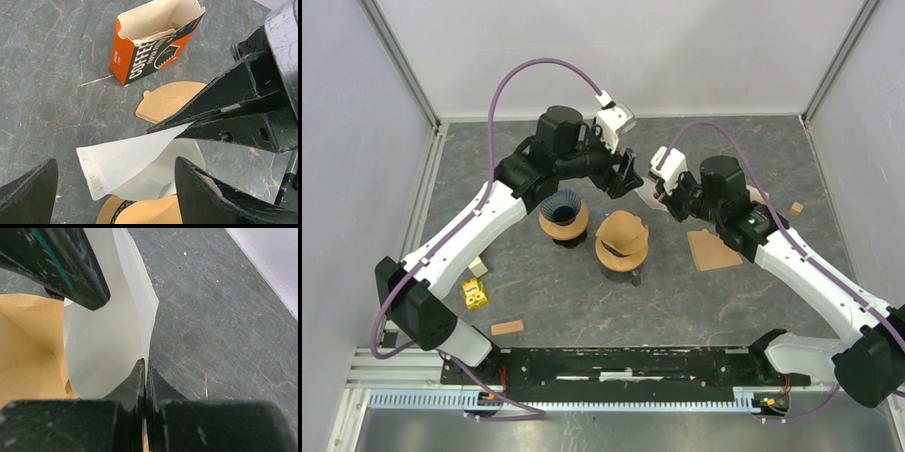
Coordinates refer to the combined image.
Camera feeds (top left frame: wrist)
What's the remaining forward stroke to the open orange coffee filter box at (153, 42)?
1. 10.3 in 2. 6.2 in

1.

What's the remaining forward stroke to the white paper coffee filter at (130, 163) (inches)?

0.9 in.

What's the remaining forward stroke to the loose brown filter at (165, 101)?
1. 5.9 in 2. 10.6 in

2.

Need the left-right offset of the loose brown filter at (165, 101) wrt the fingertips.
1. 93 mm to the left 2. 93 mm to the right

2.

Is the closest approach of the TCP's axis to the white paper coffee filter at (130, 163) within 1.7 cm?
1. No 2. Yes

1.

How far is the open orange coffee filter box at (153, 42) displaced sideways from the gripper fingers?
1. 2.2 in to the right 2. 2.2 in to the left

1.

